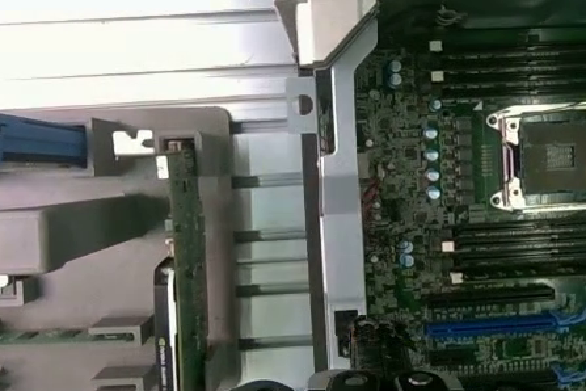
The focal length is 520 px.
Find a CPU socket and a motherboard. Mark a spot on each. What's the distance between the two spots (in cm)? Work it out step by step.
CPU socket: at (559, 146), depth ≈ 36.0 cm
Motherboard: at (556, 172), depth ≈ 36.1 cm
Gap in the image plane ≈ 1.8 cm
Depth gap = 36.1 − 36.0 = 0.1 cm
Distance = √(gap in the image plane² + depth gap²) = √(1.8² + 0.1²) = 1.8 cm
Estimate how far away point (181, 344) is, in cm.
29.8
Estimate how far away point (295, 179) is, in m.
0.378
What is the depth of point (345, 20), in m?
0.209
